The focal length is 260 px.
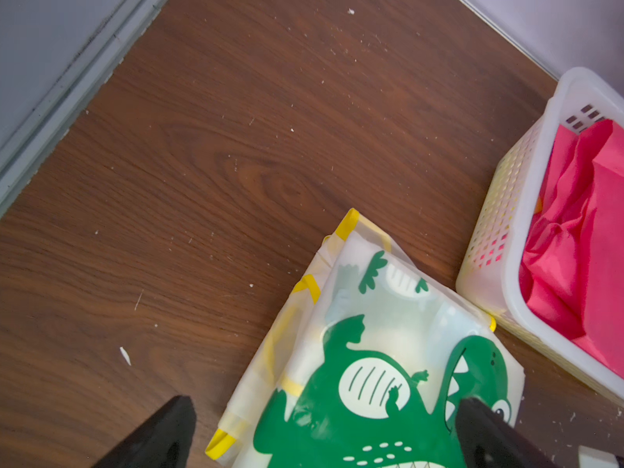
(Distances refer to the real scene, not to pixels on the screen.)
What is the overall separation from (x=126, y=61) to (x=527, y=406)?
22.00 inches

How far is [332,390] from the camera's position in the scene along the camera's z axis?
15.6 cm

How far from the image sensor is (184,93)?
11.04 inches

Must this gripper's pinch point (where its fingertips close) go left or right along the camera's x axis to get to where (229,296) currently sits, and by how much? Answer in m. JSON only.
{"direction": "left", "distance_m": 0.081}

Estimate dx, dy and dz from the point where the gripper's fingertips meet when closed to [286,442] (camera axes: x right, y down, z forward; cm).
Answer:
(-2.1, 5.7, 5.5)

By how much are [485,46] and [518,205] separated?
0.324 m

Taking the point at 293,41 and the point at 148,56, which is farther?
the point at 293,41

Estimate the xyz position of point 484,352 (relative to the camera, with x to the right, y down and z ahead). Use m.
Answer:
(0.125, 0.080, 0.178)

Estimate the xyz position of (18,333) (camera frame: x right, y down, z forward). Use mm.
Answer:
(-221, 70, 207)

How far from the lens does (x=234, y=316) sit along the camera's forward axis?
0.240 metres

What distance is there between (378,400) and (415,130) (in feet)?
0.984

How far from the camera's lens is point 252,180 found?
10.78 inches

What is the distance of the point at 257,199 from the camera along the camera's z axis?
0.270 metres

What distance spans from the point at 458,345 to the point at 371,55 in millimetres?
336

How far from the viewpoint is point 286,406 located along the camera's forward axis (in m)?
0.152

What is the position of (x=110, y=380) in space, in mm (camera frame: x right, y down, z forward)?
(-160, 109, 210)

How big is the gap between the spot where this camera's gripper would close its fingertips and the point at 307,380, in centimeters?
7.0

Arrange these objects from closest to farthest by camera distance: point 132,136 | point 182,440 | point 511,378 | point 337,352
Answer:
point 182,440, point 337,352, point 511,378, point 132,136

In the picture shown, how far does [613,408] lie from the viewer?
31.6cm

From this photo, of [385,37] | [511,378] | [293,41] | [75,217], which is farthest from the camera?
[385,37]

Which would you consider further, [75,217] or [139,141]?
[139,141]

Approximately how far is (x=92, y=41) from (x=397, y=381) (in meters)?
0.406

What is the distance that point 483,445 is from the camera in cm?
6.9

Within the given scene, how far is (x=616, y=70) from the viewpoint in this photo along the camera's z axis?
1.294 feet

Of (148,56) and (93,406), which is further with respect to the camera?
(148,56)

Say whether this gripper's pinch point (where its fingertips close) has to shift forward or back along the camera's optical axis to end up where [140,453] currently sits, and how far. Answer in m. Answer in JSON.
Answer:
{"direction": "back", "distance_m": 0.025}

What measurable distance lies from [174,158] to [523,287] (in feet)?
1.193
